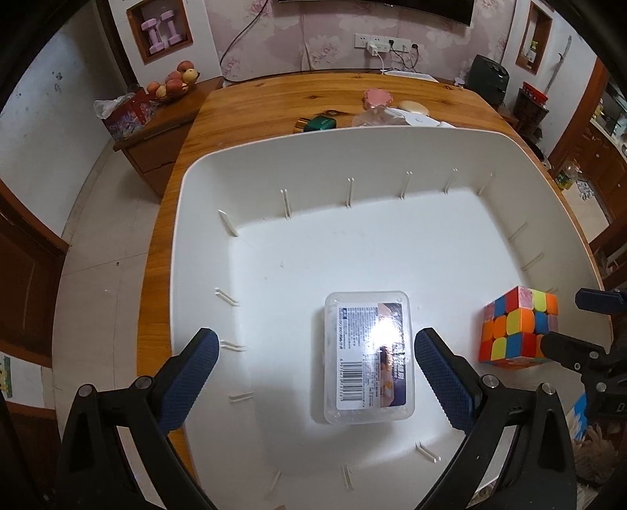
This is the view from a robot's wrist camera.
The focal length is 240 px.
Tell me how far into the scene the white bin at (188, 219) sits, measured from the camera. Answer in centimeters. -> 13.8 cm
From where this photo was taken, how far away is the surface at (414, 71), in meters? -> 1.029 m
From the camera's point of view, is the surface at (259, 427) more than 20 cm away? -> No
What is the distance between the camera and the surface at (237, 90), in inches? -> 14.8 in
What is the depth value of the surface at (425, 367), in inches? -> 3.7 in
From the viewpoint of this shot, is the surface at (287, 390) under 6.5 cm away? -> No
